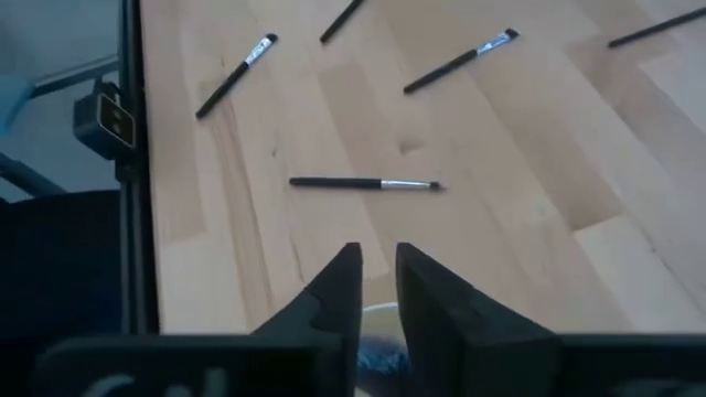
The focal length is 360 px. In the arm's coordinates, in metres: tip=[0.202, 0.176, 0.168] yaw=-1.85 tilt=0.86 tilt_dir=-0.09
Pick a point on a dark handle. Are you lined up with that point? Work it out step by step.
Dark handle: pixel (222, 92)
Where the gripper would land if lowered straight down: (418, 335)
Error right in the image ≈ -0.192 m
Error up in the image ≈ 0.257 m
Image right, in the arm's axes = (cos(yaw), sin(yaw)) = (cos(-1.85), sin(-1.85)) = (-0.276, -0.961)
Image up, in the arm's axes = (-sin(yaw), cos(yaw)) = (0.961, -0.276)
Move = error right × image right + error up × image up = -0.192 × (-0.276, -0.961) + 0.257 × (0.961, -0.276) = (0.300, 0.114) m
Goal = tip + move = (0.202, 0.176) + (0.300, 0.114) = (0.502, 0.290) m
Distance to move = √(0.300² + 0.114²) = 0.321 m
Lined up (within 0.02 m)? 0.321 ≥ 0.02, so no
